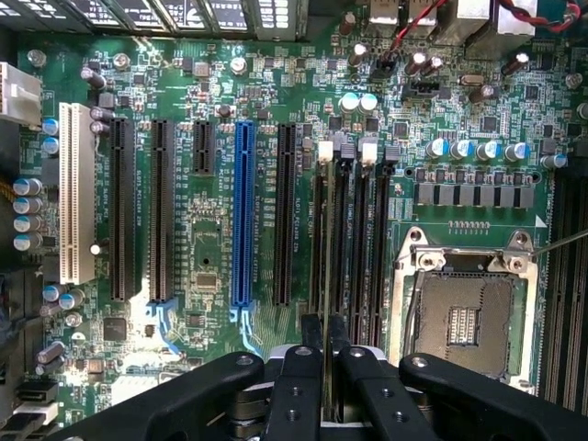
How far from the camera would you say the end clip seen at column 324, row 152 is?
16.2cm
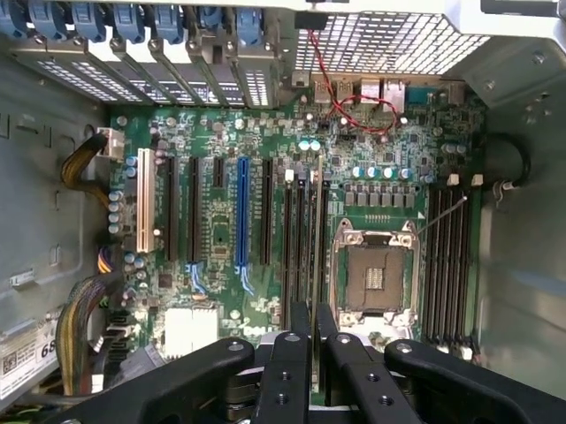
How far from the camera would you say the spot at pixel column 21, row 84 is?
20.2cm
